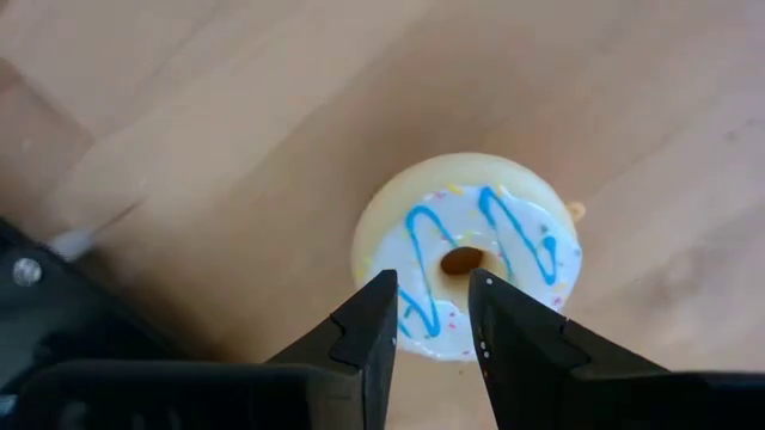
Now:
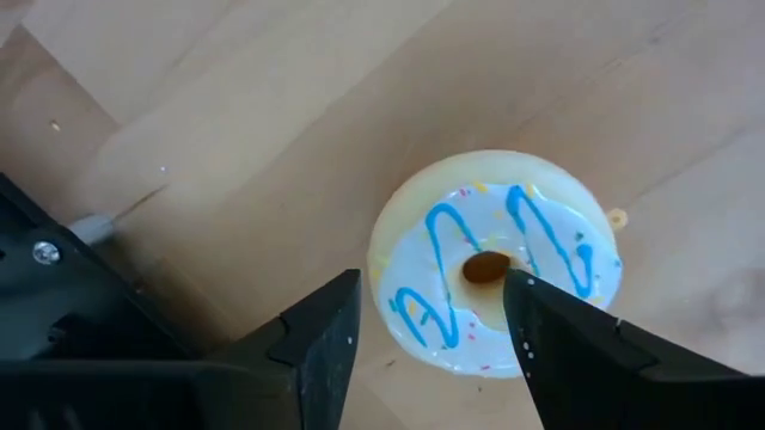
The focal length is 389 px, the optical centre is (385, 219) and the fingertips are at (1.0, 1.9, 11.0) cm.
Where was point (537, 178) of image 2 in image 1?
[505, 179]
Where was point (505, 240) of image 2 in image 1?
[478, 236]
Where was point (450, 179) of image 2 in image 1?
[426, 183]
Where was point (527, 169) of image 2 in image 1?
[496, 170]
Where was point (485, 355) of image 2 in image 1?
[465, 341]
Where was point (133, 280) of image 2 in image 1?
[116, 292]
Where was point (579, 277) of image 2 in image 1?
[545, 266]
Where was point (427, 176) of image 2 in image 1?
[406, 179]
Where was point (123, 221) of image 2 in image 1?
[103, 235]
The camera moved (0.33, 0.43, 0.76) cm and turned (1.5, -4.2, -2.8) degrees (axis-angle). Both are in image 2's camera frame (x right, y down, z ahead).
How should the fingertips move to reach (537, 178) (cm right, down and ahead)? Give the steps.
In image 1: (505, 179)
Lens distortion: small
Corrected for the turn = (505, 179) rotated by (-1.5, 4.2, 2.8) degrees = (538, 195)
Parallax in y = 195 − 178 = 17 px
Pixels from centre = 195 − 219 = -24 px
Depth = (focal length × move down − pixels from centre × move ahead) ÷ parallax = (389 × 0.43 − (-24) × 0.76) ÷ 17 = (167.27 − (-18.24)) ÷ 17 = 185.51 ÷ 17 = 10.9 cm
Right of the camera = (x − centre x) × depth ÷ focal length = (537 − 385) × 10.9 ÷ 389 = 4.3 cm
Down from the camera = (y − centre y) × depth ÷ focal length = (178 − 219) × 10.9 ÷ 389 = -1.1 cm
From the fingertips = (right, down, depth) − fingertips = (4.3, -1.1, 10.9) − (1.0, 1.9, 11.0) = (3.3, -3.0, -0.1) cm
Between the fingers? no
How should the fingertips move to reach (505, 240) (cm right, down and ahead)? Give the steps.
In image 1: (478, 236)
Lens distortion: small
Corrected for the turn = (478, 236) rotated by (-1.5, 4.2, 2.8) degrees = (508, 252)
Parallax in y = 252 − 240 = 12 px
Pixels from centre = 252 − 219 = 33 px
Depth = (focal length × move down − pixels from centre × move ahead) ÷ parallax = (389 × 0.43 − 33 × 0.76) ÷ 12 = (167.27 − 25.08) ÷ 12 = 142.19 ÷ 12 = 11.8 cm
Right of the camera = (x − centre x) × depth ÷ focal length = (505 − 385) × 11.8 ÷ 389 = 3.6 cm
Down from the camera = (y − centre y) × depth ÷ focal length = (240 − 219) × 11.8 ÷ 389 = 0.6 cm
From the fingertips = (right, down, depth) − fingertips = (3.6, 0.6, 11.8) − (1.0, 1.9, 11.0) = (2.6, -1.3, 0.8) cm
Between the fingers? maybe
